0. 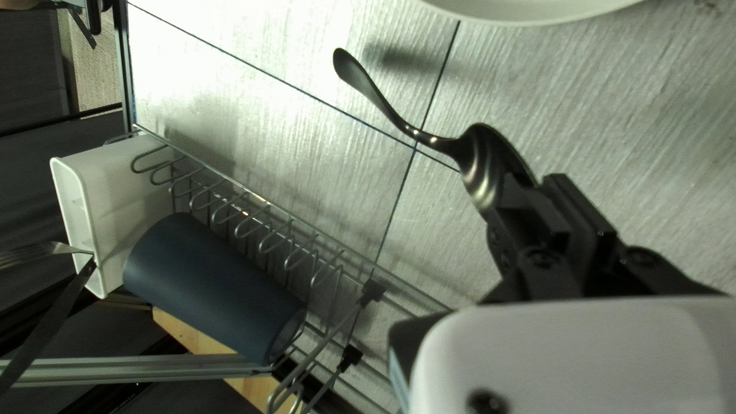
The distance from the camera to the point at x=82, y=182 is 351 millimeters.
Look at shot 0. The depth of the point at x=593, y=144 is 233 millimeters.
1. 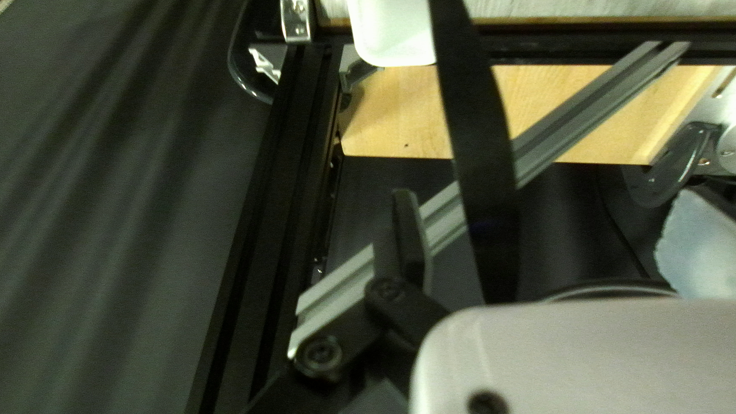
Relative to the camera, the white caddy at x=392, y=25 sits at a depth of 192 millimeters.
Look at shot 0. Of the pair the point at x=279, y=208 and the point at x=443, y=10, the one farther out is the point at x=279, y=208.
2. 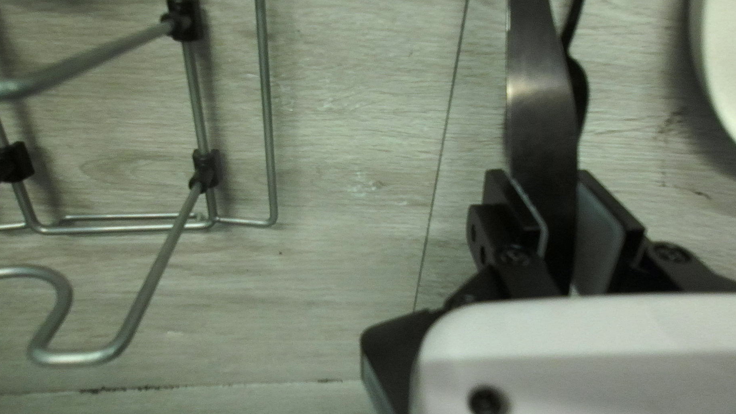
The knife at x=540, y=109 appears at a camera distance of 137 millimeters.
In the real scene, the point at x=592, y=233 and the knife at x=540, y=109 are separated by 42 millimeters, point to point.
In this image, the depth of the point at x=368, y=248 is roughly 264 millimeters.
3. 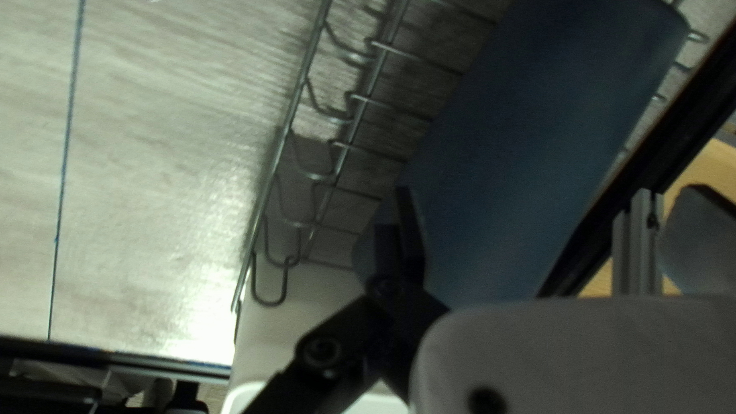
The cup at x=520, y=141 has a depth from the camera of 176 millimeters.
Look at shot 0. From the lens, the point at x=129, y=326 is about 871 millimeters away.
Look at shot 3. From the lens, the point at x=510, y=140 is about 177 millimeters away.
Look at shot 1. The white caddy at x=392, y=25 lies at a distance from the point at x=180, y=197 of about 562 millimeters.
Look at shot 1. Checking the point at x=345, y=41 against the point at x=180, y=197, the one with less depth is the point at x=345, y=41.
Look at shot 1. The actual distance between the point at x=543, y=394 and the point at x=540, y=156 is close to 196 millimeters.
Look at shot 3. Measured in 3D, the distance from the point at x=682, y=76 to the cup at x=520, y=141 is 151 millimeters.
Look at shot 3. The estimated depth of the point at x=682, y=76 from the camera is 252 millimeters.
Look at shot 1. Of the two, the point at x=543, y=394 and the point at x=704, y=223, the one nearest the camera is the point at x=543, y=394.
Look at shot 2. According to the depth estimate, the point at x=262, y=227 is 249 millimeters from the camera.
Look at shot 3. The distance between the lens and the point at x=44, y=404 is 295 millimeters.
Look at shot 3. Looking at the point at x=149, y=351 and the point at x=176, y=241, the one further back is the point at x=149, y=351.
